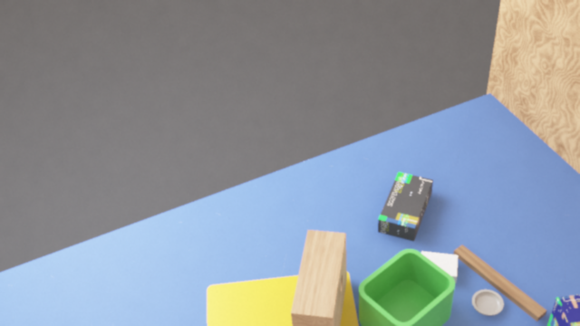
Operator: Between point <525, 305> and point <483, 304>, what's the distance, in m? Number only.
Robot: 0.066
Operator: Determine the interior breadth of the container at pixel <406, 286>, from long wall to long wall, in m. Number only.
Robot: 0.094
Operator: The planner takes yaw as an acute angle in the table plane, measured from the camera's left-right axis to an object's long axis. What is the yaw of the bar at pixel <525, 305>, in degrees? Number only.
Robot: 52
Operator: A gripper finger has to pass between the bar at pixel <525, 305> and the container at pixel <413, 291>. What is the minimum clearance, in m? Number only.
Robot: 0.087
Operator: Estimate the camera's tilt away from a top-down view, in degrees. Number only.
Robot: 46
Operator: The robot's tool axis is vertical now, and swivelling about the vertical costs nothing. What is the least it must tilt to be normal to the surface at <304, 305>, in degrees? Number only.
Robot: 0
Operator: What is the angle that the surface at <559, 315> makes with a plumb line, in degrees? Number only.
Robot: 2
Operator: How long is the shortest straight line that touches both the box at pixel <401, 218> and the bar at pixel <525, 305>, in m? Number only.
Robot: 0.073
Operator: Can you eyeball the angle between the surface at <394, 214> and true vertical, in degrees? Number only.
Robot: 90
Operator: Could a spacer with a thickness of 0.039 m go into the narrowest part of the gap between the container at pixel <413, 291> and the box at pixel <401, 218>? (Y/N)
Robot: Y
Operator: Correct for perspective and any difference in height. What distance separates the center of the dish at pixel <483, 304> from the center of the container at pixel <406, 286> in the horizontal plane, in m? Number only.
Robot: 0.140
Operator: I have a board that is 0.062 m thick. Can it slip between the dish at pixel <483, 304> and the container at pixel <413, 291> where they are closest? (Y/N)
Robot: N
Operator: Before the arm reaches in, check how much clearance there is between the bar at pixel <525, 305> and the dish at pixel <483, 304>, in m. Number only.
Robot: 0.011
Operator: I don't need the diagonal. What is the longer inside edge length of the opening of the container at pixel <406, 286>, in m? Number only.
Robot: 0.117
